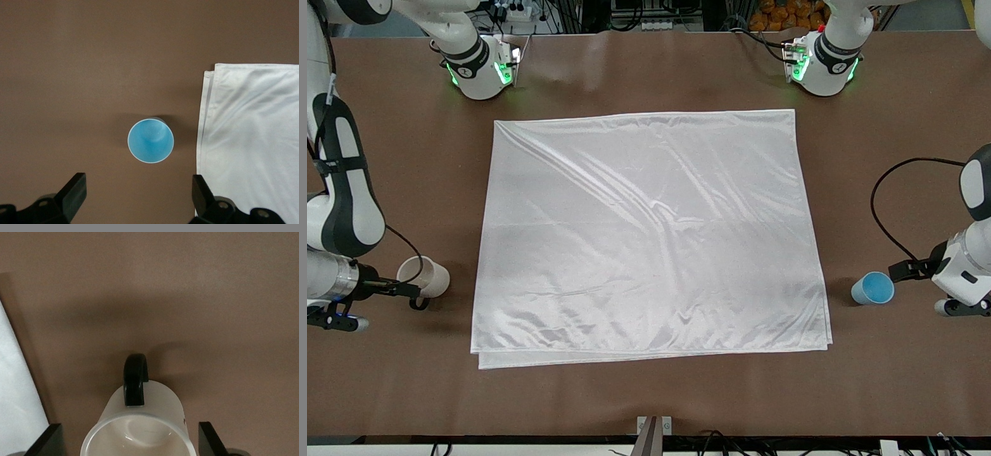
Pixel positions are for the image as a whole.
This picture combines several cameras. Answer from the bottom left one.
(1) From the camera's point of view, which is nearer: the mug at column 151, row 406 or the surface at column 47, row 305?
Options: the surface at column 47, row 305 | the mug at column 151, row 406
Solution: the mug at column 151, row 406
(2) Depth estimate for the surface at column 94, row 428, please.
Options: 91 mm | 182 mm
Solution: 182 mm
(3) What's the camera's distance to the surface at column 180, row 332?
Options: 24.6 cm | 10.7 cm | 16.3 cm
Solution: 24.6 cm
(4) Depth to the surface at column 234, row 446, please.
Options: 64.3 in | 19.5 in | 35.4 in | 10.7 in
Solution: 10.7 in
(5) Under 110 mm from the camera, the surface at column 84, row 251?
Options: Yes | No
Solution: No
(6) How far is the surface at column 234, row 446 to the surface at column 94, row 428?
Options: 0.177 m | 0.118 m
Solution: 0.177 m
